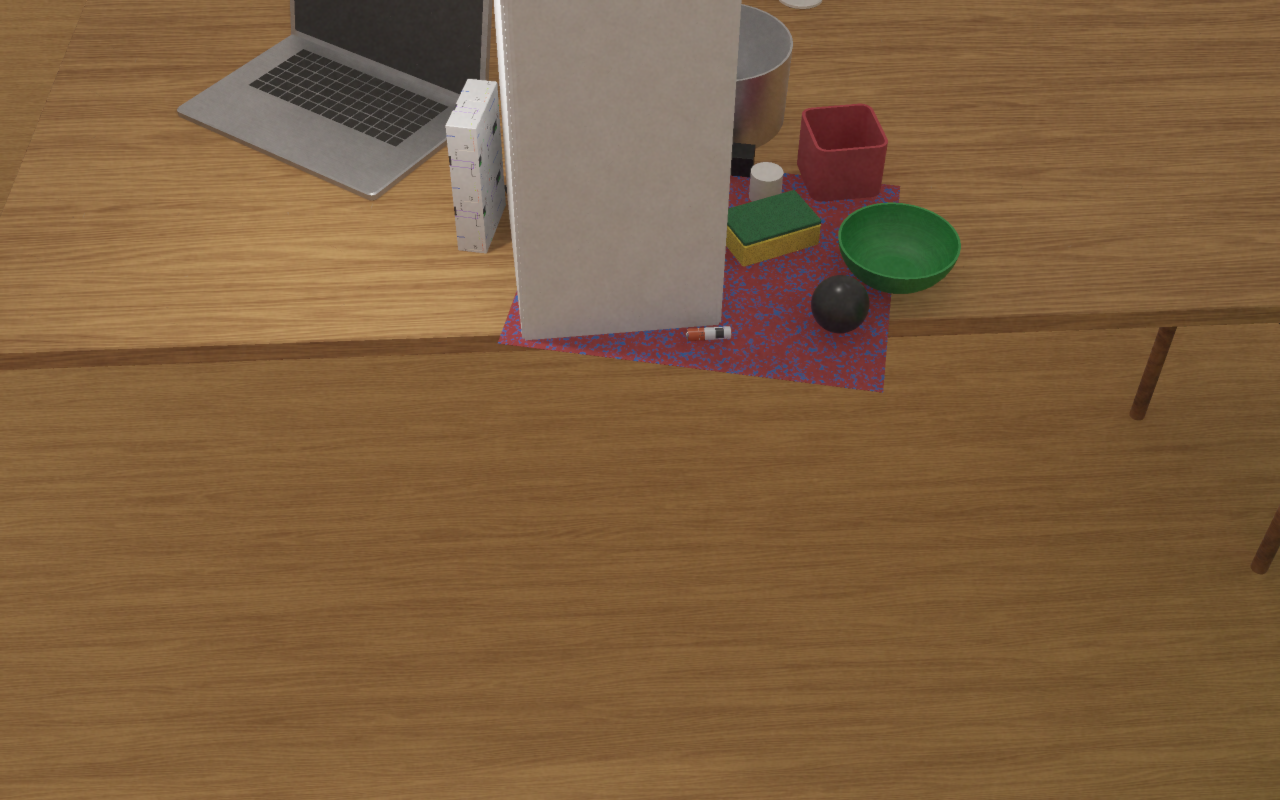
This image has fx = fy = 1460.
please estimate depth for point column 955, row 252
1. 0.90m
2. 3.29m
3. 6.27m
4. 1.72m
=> 4. 1.72m
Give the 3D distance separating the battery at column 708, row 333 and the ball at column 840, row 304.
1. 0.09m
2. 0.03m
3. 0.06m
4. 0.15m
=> 4. 0.15m
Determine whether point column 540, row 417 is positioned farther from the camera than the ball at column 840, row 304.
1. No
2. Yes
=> 2. Yes
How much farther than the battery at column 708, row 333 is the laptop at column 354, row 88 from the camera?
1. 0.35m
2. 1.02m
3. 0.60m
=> 1. 0.35m
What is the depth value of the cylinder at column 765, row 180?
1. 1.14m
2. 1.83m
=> 2. 1.83m
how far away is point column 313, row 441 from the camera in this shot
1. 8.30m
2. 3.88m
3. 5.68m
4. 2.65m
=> 4. 2.65m
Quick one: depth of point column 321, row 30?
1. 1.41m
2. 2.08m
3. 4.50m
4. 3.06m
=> 2. 2.08m
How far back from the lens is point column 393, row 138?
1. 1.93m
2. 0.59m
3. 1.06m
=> 1. 1.93m
